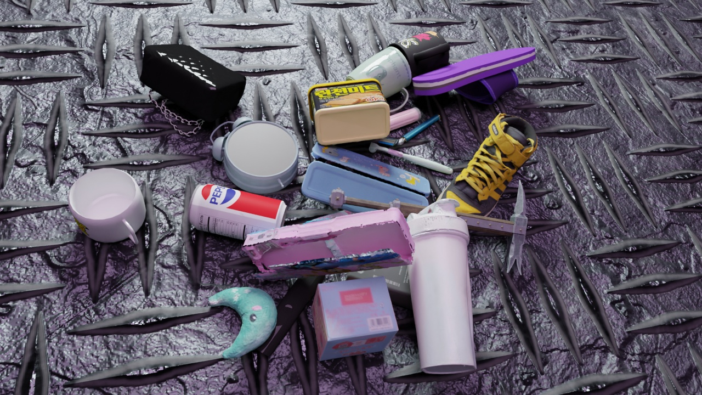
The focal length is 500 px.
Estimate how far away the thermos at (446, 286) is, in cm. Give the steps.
Edges: (436, 201), (445, 374)
True span across the view ≈ 23.2 cm
Span in the image = √((445 - 436)² + (374 - 201)²) = 173 px
Depth = focal length · true span / span in the image = 500 · 23.2 / 173 = 67.1 cm
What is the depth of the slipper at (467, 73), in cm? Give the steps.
Edges: (413, 88), (535, 57)
True span across the view ≈ 24.4 cm
Span in the image = √((535 - 413)² + (88 - 57)²) = 126 px
Depth = focal length · true span / span in the image = 500 · 24.4 / 126 = 96.8 cm
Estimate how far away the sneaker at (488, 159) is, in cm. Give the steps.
Edges: (525, 120), (458, 212)
True span across the view ≈ 19.1 cm
Span in the image = √((525 - 458)² + (212 - 120)²) = 114 px
Depth = focal length · true span / span in the image = 500 · 19.1 / 114 = 83.8 cm
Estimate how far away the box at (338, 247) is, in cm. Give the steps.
Edges: (251, 259), (410, 233)
True span across the view ≈ 21.2 cm
Span in the image = √((410 - 251)² + (259 - 233)²) = 161 px
Depth = focal length · true span / span in the image = 500 · 21.2 / 161 = 65.8 cm
